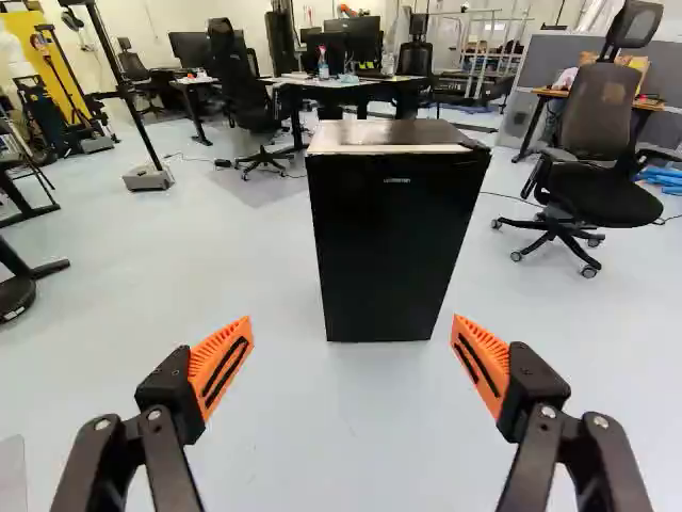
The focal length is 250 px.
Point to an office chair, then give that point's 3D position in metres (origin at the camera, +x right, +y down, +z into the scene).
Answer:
[597,192], at (1.257, -0.379, 1.276)

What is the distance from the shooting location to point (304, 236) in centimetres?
176.9

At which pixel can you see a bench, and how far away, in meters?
(399,79), 2.294 meters

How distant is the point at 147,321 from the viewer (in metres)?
1.222

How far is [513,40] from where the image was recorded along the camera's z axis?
17.174ft

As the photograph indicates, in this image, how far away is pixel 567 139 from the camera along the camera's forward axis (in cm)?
133.6

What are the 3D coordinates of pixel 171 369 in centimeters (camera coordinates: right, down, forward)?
(-8.5, 4.8, 11.9)

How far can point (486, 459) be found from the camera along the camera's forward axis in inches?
31.38

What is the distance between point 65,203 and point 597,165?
412.1 centimetres

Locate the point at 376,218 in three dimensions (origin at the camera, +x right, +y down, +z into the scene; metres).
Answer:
(0.073, -0.140, 0.737)

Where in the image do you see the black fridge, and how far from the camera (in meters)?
[399,239], 0.786 meters

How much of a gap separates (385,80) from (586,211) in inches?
69.36

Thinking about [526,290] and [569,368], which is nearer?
[569,368]

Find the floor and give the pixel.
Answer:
(341, 426)

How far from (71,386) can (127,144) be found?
13.871 ft

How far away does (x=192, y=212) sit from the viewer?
6.763 feet

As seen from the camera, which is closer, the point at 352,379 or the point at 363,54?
the point at 352,379

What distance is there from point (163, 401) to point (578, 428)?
0.174 meters

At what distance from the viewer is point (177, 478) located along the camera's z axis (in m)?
0.082

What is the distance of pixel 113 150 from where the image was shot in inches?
139.00

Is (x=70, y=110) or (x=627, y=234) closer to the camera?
(x=627, y=234)
